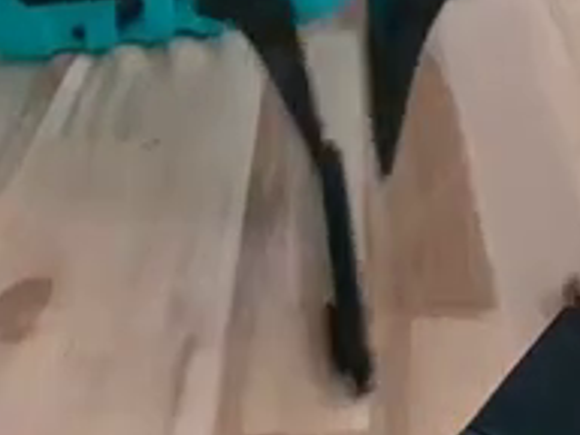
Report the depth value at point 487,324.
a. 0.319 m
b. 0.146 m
a
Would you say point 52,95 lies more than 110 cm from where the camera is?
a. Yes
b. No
b
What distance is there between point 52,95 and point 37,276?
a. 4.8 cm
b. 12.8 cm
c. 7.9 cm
b
